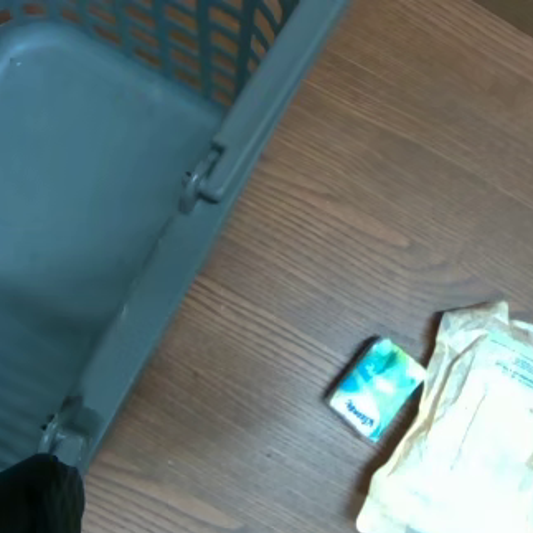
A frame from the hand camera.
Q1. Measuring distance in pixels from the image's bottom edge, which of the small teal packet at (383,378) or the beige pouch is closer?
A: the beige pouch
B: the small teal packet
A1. A

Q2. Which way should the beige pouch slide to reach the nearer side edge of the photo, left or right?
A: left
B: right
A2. B

